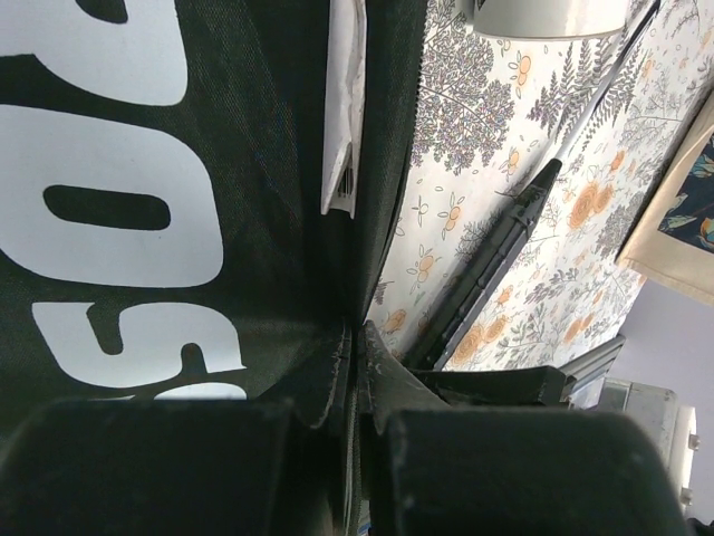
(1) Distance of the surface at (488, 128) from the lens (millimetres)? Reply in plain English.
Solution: The camera sees the surface at (488, 128) at a depth of 262mm.
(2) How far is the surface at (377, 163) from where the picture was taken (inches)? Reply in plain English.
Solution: The distance from the camera to the surface at (377, 163) is 5.5in.
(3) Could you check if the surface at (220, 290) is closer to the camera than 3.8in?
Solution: Nope.
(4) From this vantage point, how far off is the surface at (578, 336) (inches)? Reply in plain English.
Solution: The camera sees the surface at (578, 336) at a depth of 23.3in.
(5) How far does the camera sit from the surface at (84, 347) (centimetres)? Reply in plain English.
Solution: From the viewpoint of this photo, the surface at (84, 347) is 17.0cm away.
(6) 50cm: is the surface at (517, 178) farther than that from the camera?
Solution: Nope.
